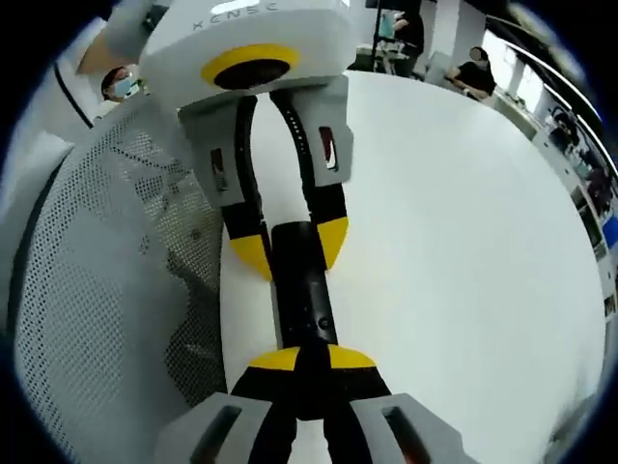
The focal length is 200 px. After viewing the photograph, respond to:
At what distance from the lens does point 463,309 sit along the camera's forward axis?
14.3cm

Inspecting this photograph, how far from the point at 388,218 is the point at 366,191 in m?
0.039

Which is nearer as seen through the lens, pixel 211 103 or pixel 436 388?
pixel 211 103

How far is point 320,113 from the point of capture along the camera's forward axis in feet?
0.308

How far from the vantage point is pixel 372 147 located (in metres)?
0.246

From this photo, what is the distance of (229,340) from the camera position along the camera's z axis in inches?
5.54

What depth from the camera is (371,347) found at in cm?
13.6

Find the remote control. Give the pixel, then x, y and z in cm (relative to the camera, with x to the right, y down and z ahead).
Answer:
[301, 290], at (-0.6, 3.2, 15.3)

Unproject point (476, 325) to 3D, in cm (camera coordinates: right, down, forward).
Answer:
(15.6, 7.2, 13.4)

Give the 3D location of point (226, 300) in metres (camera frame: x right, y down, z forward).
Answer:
(-0.070, 0.044, 0.157)

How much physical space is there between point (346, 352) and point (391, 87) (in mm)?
617

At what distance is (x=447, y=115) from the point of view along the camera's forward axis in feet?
1.098

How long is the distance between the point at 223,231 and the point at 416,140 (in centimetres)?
30.7

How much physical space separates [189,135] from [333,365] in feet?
0.463

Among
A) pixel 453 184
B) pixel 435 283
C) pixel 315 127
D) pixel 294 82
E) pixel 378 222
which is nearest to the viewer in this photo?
pixel 294 82

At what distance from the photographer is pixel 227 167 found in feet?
0.349

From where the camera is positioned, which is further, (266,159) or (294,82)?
(266,159)

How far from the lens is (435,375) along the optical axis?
0.119 meters
